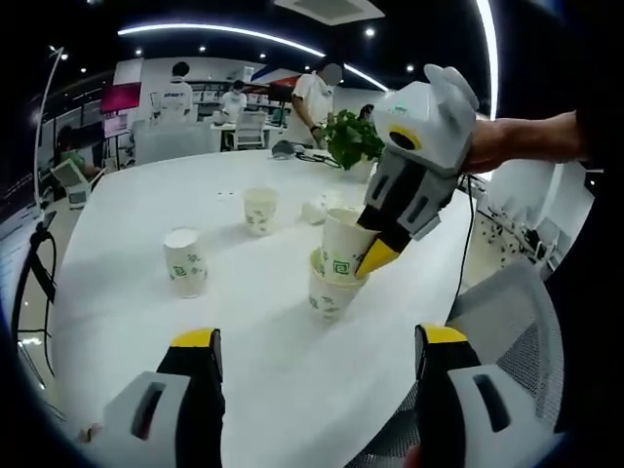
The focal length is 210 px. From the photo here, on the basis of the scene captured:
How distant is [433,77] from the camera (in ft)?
0.318

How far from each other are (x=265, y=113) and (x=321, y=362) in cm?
334.6

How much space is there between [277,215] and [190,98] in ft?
7.094

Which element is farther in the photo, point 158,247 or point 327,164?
point 327,164

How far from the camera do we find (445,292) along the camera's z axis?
36.0cm

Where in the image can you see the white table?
(147,331)

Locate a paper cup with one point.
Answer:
[343,248]

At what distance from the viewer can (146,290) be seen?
232mm

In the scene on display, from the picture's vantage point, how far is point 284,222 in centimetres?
47.6

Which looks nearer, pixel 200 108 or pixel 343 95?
pixel 200 108

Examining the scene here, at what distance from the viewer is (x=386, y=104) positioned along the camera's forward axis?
123 millimetres

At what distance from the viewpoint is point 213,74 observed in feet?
10.436

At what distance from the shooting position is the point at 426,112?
105 mm

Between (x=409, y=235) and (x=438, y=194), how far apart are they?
0.152 feet

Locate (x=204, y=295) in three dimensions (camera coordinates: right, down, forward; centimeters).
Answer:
(-16.7, 9.0, 26.2)

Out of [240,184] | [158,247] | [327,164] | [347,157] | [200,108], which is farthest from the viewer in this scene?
[200,108]

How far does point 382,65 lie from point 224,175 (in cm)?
533.9

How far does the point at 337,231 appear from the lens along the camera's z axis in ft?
0.653

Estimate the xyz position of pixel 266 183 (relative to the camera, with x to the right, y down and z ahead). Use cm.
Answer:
(-17.4, -17.4, 67.7)
